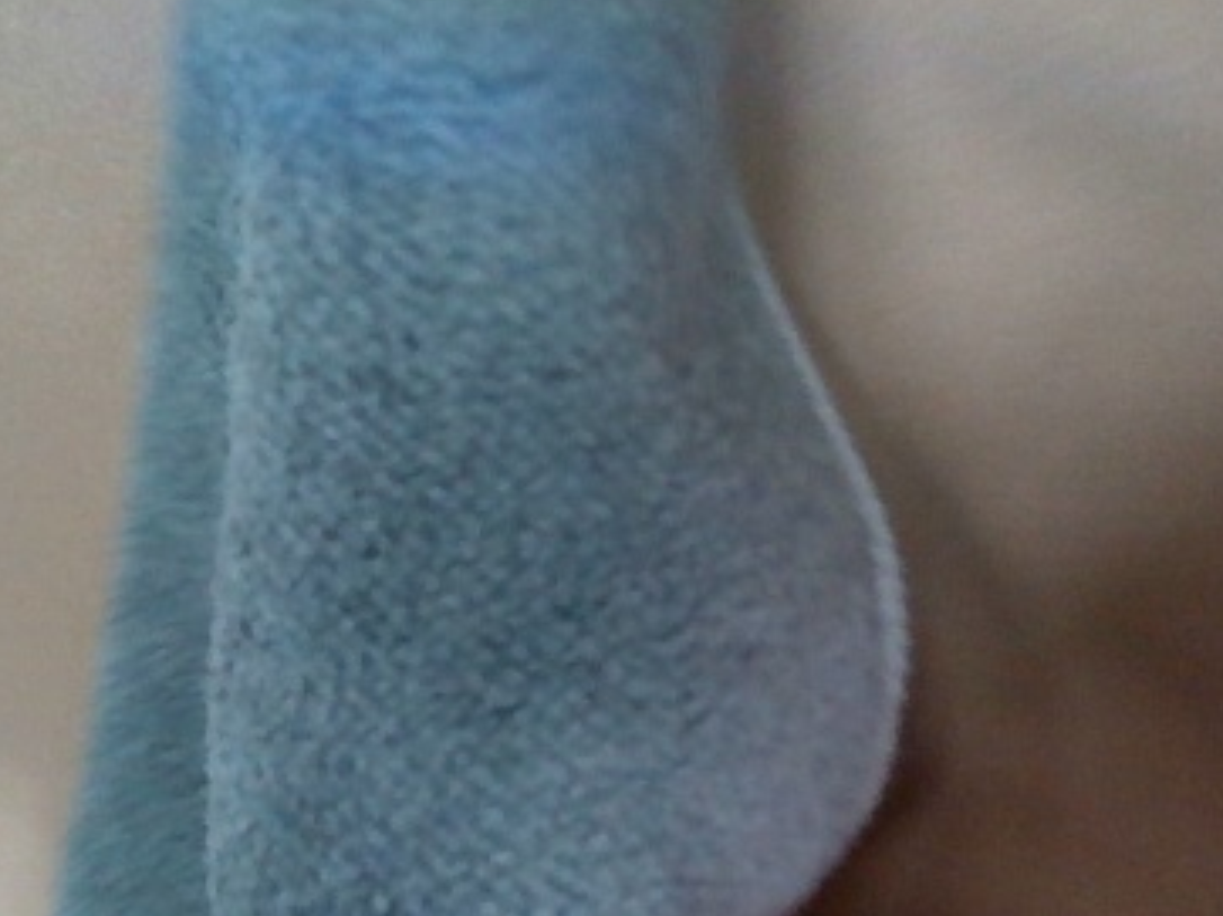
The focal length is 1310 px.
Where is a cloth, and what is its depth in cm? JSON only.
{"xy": [501, 657], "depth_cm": 14.2}
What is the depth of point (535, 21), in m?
0.142
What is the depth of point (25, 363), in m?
0.175
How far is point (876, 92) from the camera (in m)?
0.130
